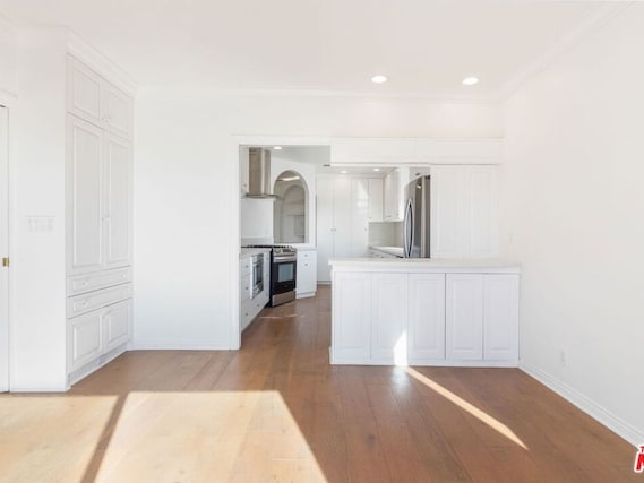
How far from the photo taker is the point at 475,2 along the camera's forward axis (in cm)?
227

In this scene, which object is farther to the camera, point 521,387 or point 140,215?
point 140,215

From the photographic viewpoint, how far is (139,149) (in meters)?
3.69

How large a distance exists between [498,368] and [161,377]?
2.96 metres

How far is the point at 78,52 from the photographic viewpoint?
285 centimetres

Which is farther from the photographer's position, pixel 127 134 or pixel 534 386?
pixel 127 134

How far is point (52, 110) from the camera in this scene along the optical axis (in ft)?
9.02

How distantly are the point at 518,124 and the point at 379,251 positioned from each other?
2734 millimetres

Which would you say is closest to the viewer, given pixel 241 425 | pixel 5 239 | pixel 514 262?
pixel 241 425

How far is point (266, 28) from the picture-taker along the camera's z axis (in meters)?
2.59

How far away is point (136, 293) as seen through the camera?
146 inches

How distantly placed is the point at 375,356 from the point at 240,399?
1327 millimetres

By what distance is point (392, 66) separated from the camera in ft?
10.2

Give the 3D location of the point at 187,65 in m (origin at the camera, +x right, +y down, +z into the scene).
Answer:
(-1.17, -1.54, 3.18)

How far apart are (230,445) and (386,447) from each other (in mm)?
875

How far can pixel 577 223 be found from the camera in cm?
257

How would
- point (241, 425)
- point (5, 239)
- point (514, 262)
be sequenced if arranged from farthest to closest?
1. point (514, 262)
2. point (5, 239)
3. point (241, 425)

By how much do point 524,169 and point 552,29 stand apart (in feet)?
3.76

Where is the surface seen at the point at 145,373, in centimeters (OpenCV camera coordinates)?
(-149, 112, 310)

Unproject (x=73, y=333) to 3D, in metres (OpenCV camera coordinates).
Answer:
(-1.93, 0.71, 2.84)

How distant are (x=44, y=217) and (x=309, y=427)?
246 centimetres

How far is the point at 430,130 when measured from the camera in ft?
12.3
